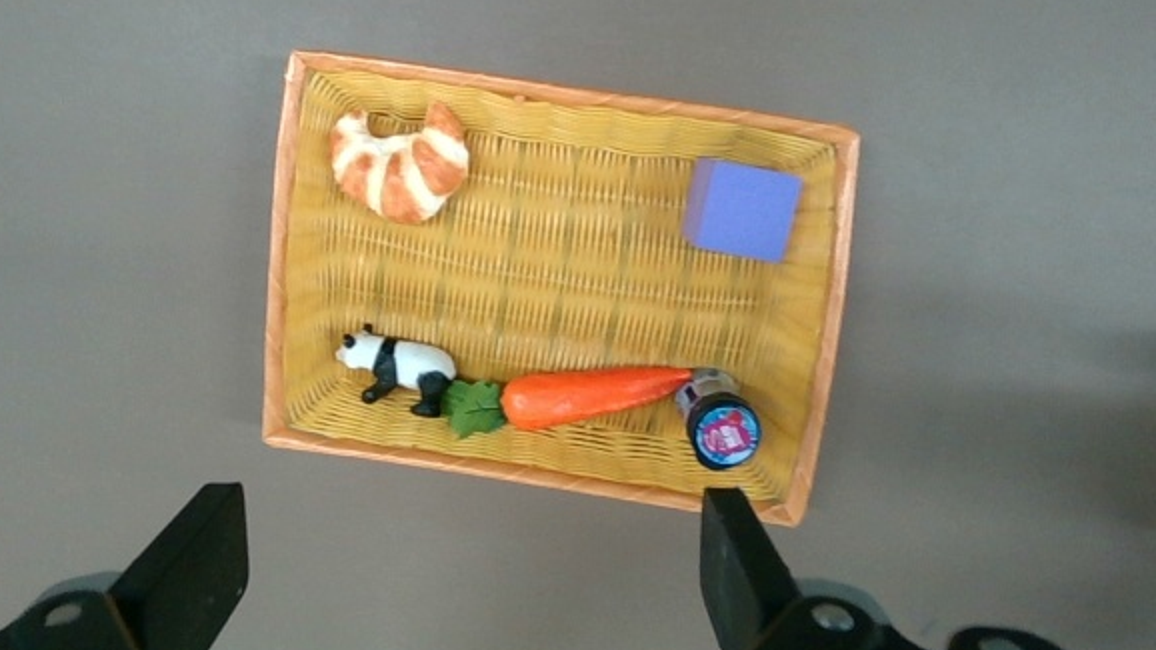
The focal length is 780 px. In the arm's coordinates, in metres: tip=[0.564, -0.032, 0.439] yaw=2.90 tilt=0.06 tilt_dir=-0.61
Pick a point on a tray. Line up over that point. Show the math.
Tray: pixel (557, 93)
Spot straight below the gripper: (539, 282)
Error right in the image ≈ 0.017 m
Error up in the image ≈ 0.137 m
Image right, in the arm's axes = (cos(yaw), sin(yaw)) = (cos(2.90), sin(2.90)) = (-0.971, 0.239)
Image up, in the arm's axes = (-sin(yaw), cos(yaw)) = (-0.239, -0.971)
Move = error right × image right + error up × image up = 0.017 × (-0.971, 0.239) + 0.137 × (-0.239, -0.971) = (-0.049, -0.129) m
New position = tip + move = (0.564, -0.032) + (-0.049, -0.129) = (0.515, -0.161) m
Distance to move = √((-0.049)² + (-0.129)²) = 0.138 m
Lined up to begin with (within 0.02 m)? 0.138 ≥ 0.02, so no
